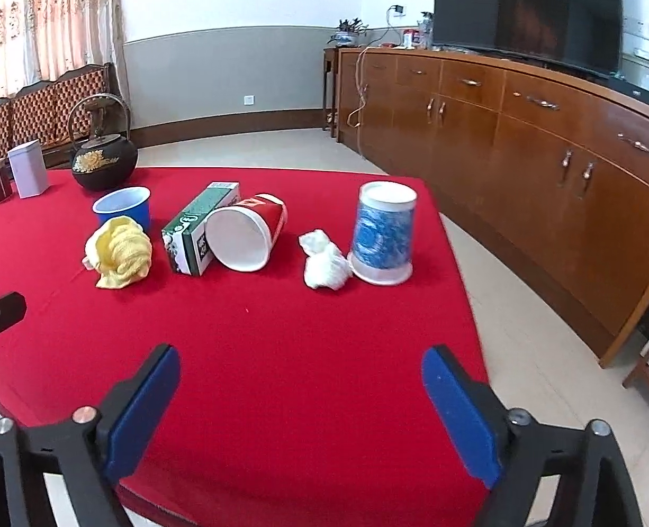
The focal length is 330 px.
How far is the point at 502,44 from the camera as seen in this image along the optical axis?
1.103 metres

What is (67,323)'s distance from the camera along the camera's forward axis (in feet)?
0.811

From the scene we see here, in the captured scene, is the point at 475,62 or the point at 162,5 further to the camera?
the point at 162,5

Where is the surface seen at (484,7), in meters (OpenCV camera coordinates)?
(0.832, -1.261, 1.090)

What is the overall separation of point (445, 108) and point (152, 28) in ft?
7.700

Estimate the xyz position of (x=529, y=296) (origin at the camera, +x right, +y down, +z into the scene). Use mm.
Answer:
(755, 123, 1018)

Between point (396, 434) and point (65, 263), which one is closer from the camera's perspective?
point (396, 434)

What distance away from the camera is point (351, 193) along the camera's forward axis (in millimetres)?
509

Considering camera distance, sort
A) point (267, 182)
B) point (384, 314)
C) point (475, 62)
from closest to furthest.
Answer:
point (384, 314), point (267, 182), point (475, 62)

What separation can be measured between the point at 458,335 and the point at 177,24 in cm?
288.9

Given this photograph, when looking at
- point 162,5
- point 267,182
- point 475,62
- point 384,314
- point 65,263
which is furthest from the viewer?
point 162,5

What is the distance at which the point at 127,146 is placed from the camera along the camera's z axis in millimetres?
527

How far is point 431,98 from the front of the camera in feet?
4.406

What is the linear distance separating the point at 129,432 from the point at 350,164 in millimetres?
2090

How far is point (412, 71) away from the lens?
4.632 ft

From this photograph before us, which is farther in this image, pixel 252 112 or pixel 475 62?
pixel 252 112

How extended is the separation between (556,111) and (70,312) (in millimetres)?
1269

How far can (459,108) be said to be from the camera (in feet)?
3.936

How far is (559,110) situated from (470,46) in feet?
2.675

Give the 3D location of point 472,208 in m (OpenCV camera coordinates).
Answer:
(0.642, -0.232, 1.288)

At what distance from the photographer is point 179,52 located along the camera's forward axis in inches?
80.59

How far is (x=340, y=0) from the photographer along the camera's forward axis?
2190mm

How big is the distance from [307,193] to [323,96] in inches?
100.82
